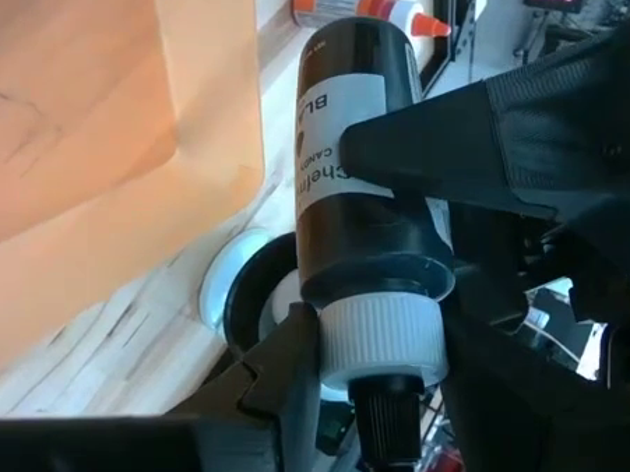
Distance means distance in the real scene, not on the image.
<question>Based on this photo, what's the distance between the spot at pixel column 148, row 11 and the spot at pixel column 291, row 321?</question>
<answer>23.6 centimetres</answer>
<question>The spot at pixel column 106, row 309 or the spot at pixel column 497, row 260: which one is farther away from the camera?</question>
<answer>The spot at pixel column 106, row 309</answer>
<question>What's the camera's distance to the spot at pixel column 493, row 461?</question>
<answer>7.3 centimetres</answer>
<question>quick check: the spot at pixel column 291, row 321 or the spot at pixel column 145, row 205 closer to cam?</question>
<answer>The spot at pixel column 291, row 321</answer>
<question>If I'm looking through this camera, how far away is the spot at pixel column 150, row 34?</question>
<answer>26.5 centimetres</answer>
